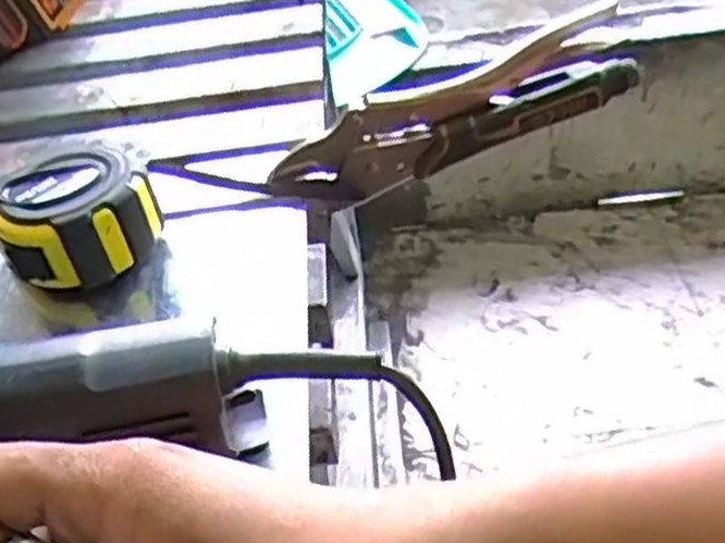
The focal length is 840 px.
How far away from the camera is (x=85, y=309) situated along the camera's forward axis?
1.420 ft

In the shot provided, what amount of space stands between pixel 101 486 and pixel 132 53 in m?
0.501

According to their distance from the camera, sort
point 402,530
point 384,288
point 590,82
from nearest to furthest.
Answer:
point 402,530 → point 590,82 → point 384,288

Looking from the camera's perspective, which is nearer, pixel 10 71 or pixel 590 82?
pixel 590 82

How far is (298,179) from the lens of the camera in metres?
0.480

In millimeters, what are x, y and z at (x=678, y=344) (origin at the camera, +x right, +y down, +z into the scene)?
(541, 125, 1436)

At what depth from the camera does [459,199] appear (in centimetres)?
172.9

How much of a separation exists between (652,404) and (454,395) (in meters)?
0.327

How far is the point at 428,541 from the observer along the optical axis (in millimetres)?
248

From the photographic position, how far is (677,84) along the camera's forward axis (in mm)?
1429

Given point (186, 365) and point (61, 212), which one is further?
point (61, 212)

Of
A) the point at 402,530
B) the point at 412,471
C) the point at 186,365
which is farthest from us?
the point at 412,471

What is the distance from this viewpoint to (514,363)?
58.98 inches

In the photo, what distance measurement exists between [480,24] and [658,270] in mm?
626

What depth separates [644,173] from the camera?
5.467 ft

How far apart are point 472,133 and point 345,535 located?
28.4cm

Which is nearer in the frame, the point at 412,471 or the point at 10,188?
the point at 10,188

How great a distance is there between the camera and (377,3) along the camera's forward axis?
5.706 ft

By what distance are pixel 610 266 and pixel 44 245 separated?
1.362 meters

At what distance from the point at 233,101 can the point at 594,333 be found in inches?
42.39

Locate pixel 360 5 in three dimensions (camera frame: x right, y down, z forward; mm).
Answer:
(-4, -561, 1794)

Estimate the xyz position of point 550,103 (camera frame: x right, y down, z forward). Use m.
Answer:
(0.103, -0.092, 0.466)

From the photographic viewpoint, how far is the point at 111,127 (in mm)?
562
